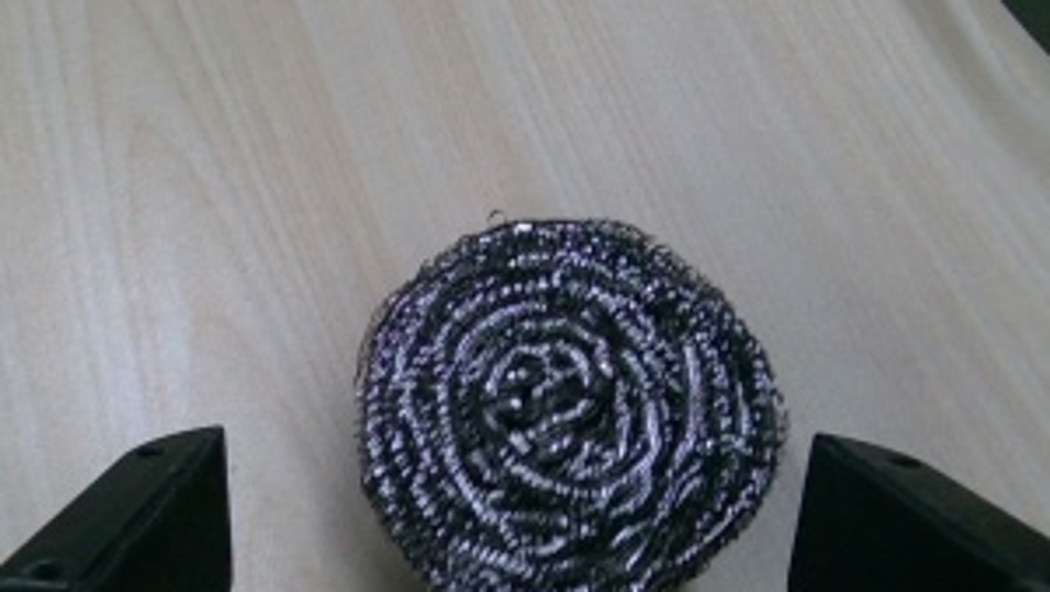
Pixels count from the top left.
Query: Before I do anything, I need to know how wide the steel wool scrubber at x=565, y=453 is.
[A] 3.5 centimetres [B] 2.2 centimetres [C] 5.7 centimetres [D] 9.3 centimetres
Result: C
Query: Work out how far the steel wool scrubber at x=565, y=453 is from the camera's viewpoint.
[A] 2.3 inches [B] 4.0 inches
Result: B
